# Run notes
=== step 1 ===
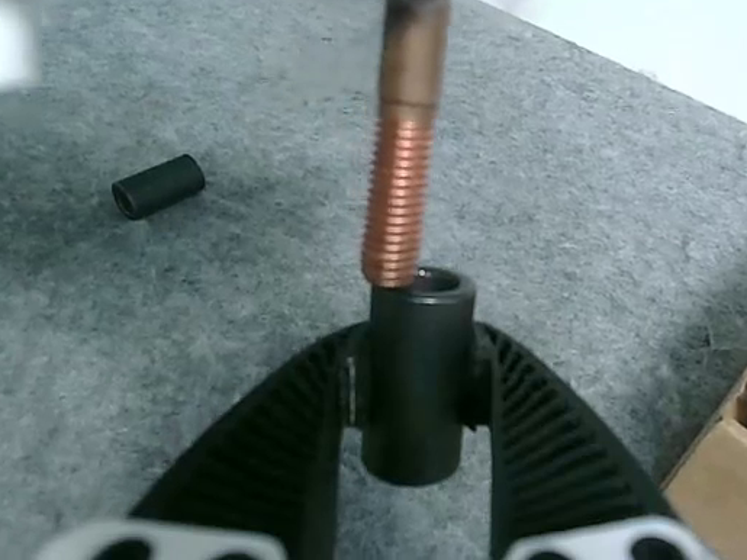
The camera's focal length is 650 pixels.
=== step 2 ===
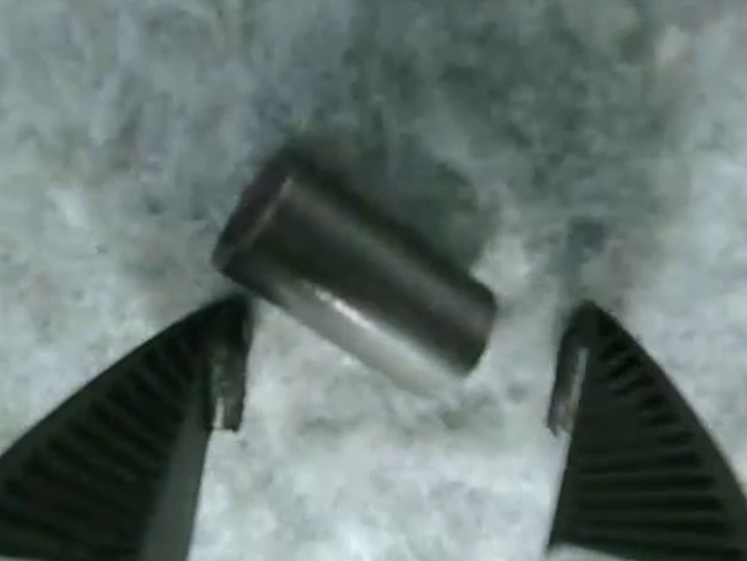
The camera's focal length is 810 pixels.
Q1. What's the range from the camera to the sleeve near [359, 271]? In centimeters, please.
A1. 10.2

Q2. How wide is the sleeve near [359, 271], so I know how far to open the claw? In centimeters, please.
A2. 1.8

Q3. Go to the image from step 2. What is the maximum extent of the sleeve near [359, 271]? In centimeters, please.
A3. 3.8

